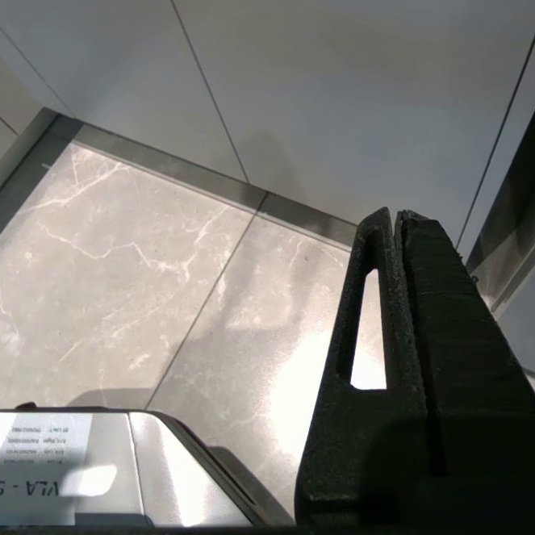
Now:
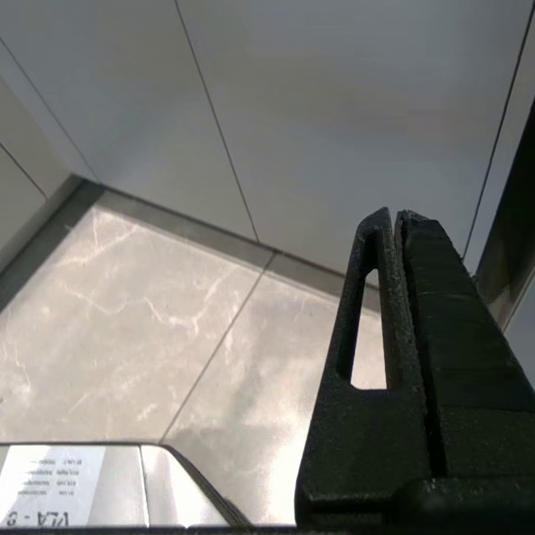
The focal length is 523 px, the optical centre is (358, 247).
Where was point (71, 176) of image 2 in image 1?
[43, 110]
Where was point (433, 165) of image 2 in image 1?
[442, 111]
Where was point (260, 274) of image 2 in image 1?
[252, 216]
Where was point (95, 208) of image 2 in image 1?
[73, 144]
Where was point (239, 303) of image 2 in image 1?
[231, 247]
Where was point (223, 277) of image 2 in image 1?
[213, 219]
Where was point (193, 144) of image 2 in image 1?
[170, 79]
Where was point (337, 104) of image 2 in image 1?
[332, 39]
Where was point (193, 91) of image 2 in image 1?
[164, 20]
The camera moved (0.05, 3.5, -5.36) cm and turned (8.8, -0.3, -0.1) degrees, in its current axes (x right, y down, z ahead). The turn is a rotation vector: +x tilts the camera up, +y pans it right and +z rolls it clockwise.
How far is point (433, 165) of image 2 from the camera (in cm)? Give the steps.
Match in image 1: (442, 111)
Lens distortion: small
With the camera's turn undone = (442, 111) rotated by (-8.8, 0.3, 0.1) degrees = (443, 194)
Shift in y = 194 - 165 = 29 px
Pixels from centre = 194 - 247 = -53 px
Depth = (focal length * move down - pixels from centre * move ahead) / shift = (523 * 3.5 - (-53) * (-5.36)) / 29 = (1830.5 - 284.08) / 29 = 1546.42 / 29 = 53.3 cm
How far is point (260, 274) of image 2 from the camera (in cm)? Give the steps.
Match in image 1: (252, 216)
Lens distortion: small
With the camera's turn undone = (252, 216) rotated by (-8.8, 0.3, 0.1) degrees = (255, 296)
Shift in y = 296 - 274 = 22 px
Pixels from centre = 296 - 247 = 49 px
Depth = (focal length * move down - pixels from centre * move ahead) / shift = (523 * 3.5 - 49 * (-5.36)) / 22 = (1830.5 - (-262.64)) / 22 = 2093.14 / 22 = 95.1 cm
